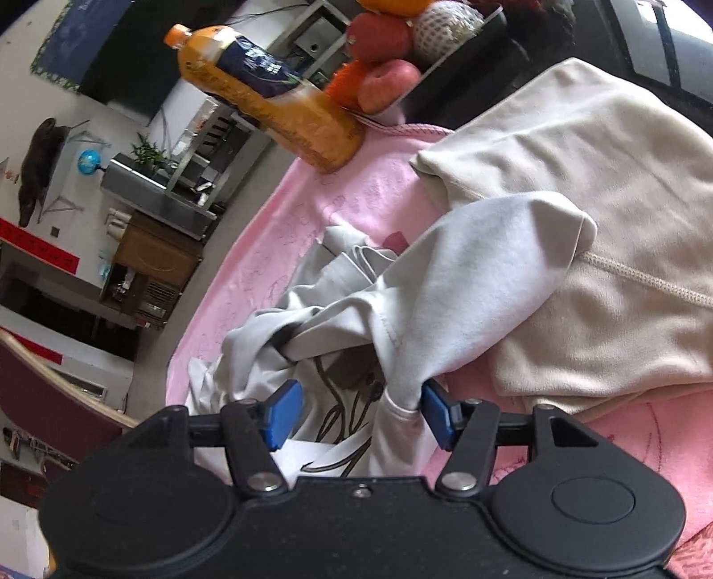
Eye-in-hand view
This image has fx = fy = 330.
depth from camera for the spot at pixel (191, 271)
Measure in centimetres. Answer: 214.4 centimetres
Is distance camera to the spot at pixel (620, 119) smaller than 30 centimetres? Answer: Yes
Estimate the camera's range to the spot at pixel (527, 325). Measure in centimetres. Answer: 15.5 centimetres
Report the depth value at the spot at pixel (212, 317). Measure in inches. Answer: 20.4 inches
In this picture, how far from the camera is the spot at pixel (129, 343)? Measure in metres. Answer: 3.144 metres
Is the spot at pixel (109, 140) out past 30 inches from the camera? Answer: Yes
